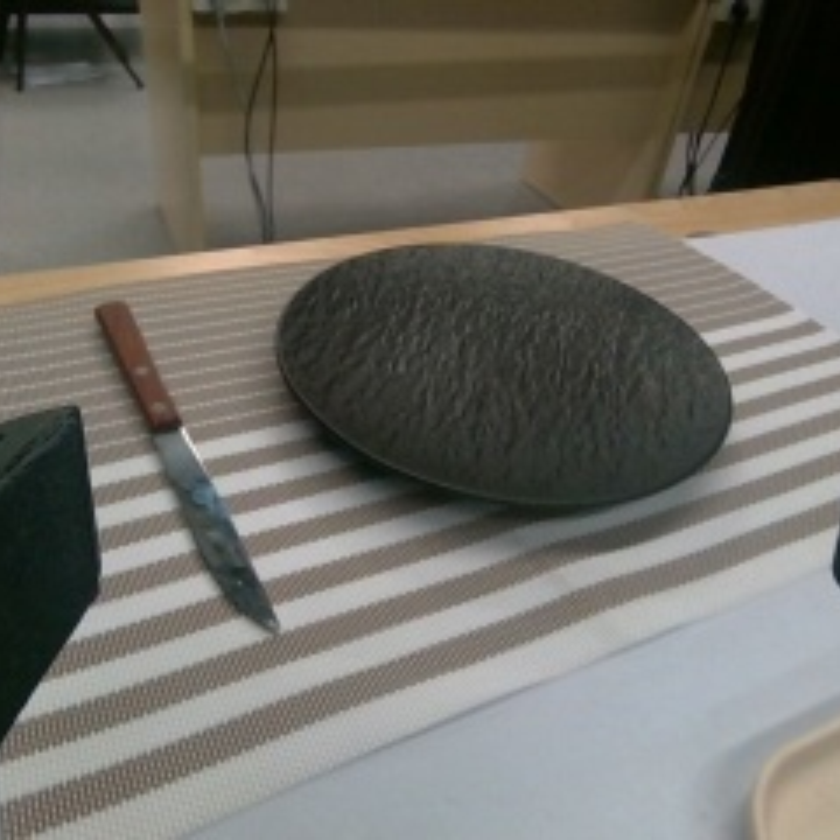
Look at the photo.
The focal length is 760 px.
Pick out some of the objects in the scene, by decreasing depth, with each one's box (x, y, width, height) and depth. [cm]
- black round plate: [276, 245, 456, 263], 36.3 cm
- knife with wooden handle: [94, 301, 186, 333], 28.1 cm

